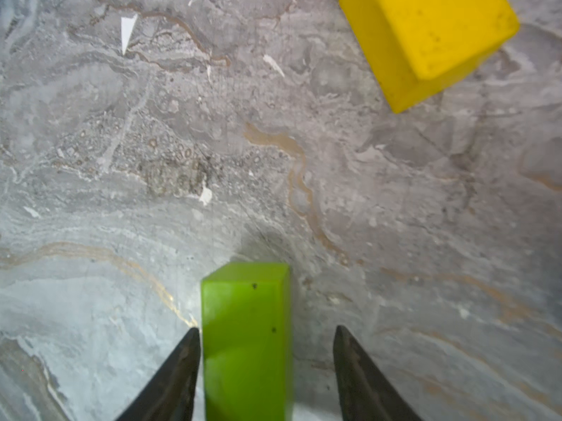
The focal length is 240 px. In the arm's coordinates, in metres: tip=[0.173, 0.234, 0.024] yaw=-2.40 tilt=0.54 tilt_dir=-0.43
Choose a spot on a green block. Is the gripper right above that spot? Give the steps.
Green block: pixel (245, 301)
Going straight down, the gripper lands at: (270, 341)
Offset right in the image ≈ -0.005 m
Offset up in the image ≈ 0.020 m
Image right, in the arm's axes = (cos(yaw), sin(yaw)) = (cos(-2.40), sin(-2.40)) = (-0.737, -0.675)
Image up, in the arm's axes = (-sin(yaw), cos(yaw)) = (0.675, -0.737)
Move = offset right × image right + offset up × image up = -0.005 × (-0.737, -0.675) + 0.020 × (0.675, -0.737) = (0.017, -0.011) m
New position = tip + move = (0.173, 0.234) + (0.017, -0.011) = (0.190, 0.223) m
Length of the move = √(0.017² + (-0.011)²) = 0.02025 m
Lined up (within 0.02 m)? 0.02025 ≥ 0.02, so no
